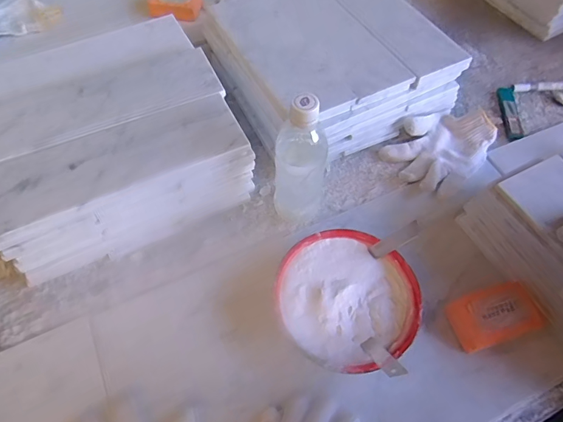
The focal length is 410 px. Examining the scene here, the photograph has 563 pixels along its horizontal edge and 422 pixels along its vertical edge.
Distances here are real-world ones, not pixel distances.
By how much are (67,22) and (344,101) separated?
573 mm

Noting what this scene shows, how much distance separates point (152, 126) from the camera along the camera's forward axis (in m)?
0.51

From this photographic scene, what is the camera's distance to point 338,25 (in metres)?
0.66

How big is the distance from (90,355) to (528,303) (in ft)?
1.70

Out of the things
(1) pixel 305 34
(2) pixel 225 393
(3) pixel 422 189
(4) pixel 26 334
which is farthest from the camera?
(1) pixel 305 34

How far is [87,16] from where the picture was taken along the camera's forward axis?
30.91 inches

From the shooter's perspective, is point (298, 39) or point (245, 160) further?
point (298, 39)

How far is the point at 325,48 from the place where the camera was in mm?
631

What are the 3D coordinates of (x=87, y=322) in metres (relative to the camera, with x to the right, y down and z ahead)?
(-0.240, 0.138, 0.502)

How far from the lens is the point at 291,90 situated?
583mm

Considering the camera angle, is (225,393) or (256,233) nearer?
(225,393)

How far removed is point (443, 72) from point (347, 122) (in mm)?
169

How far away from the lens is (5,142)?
1.614 ft

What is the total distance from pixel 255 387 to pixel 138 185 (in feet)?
0.88

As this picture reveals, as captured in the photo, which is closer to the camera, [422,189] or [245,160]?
[245,160]

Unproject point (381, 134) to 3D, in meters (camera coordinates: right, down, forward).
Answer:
(0.157, -0.121, 0.639)

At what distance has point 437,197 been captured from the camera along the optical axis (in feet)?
1.92

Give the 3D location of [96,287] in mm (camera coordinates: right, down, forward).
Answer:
(-241, 101, 531)

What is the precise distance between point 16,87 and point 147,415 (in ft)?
1.49

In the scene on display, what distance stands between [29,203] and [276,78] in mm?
361

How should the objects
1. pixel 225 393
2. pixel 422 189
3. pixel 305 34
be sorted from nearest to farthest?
pixel 225 393 < pixel 422 189 < pixel 305 34

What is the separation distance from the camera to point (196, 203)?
1.764ft

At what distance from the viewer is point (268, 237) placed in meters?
0.56
